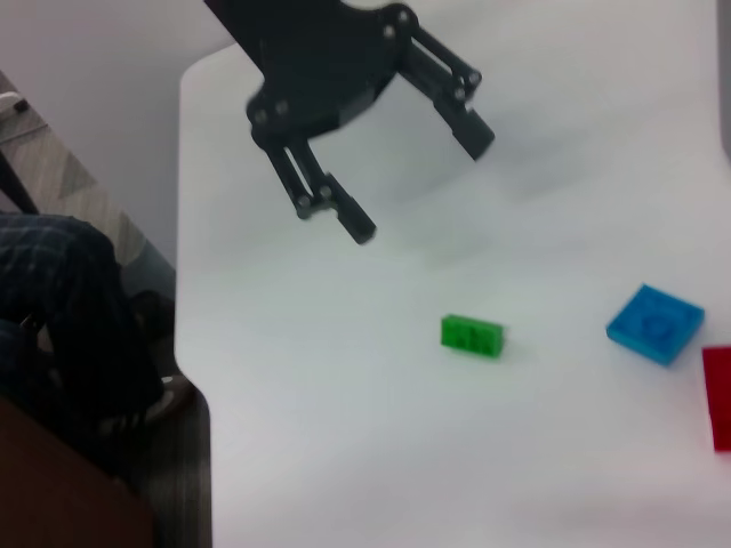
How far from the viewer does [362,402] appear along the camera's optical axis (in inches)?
14.58

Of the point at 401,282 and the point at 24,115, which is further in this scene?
the point at 24,115

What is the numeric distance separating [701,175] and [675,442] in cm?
16.1

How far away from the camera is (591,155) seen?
0.424 m

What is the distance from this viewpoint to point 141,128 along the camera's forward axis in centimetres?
75.9

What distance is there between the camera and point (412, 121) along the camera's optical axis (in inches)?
20.09

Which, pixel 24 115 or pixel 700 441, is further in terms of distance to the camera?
pixel 24 115

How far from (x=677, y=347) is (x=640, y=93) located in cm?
19.7

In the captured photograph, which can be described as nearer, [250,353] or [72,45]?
[250,353]

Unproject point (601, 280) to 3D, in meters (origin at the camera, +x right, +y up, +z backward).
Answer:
(0.120, -0.001, -0.365)

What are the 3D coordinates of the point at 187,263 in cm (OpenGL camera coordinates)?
(-13.3, 1.1, -50.2)

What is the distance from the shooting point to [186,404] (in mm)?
1432

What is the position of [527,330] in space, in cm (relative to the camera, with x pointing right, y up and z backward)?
(8.1, -2.8, -36.2)

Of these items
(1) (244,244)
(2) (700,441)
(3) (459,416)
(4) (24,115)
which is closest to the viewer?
(2) (700,441)

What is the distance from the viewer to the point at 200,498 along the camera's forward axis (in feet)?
4.200

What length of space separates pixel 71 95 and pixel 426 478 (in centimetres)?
58.9

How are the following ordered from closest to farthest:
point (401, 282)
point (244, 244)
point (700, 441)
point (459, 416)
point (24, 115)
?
point (700, 441) < point (459, 416) < point (401, 282) < point (244, 244) < point (24, 115)

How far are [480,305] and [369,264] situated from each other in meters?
0.084

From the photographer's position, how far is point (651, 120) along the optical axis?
1.390 feet

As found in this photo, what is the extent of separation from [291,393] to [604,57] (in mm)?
309

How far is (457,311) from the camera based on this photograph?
386 millimetres

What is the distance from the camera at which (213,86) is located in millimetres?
655

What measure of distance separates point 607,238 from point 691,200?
1.89 inches
